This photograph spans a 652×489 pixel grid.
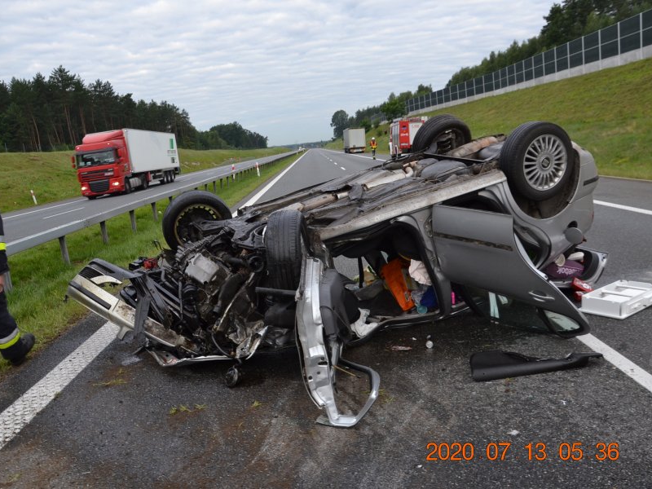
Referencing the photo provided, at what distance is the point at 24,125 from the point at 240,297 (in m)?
72.4

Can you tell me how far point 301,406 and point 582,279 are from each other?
275cm

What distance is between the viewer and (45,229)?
14.8 m

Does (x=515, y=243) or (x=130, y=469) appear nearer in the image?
(x=130, y=469)

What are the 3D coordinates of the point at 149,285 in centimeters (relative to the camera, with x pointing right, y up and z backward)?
(-130, -30, -405)

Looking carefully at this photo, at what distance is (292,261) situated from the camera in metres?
3.42

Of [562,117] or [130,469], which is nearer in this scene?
[130,469]

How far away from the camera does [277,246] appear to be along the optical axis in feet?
11.3

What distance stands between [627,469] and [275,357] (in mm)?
2415

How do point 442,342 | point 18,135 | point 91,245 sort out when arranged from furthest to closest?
1. point 18,135
2. point 91,245
3. point 442,342

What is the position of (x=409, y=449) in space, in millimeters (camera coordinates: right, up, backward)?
(417, -1024, -2749)

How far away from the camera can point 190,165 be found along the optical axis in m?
69.9

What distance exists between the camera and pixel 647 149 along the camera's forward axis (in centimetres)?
1742

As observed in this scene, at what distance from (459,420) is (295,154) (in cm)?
7804

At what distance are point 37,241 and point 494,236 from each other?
6.09m

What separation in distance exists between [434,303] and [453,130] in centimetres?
212

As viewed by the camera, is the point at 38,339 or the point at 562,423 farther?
the point at 38,339

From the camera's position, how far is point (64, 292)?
666 cm

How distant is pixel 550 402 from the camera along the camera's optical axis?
10.2 ft

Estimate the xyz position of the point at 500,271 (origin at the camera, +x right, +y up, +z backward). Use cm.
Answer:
(115, -18, -362)

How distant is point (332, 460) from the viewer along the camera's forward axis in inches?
107

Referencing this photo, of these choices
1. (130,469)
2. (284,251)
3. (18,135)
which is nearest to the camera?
(130,469)

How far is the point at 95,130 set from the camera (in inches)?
2880
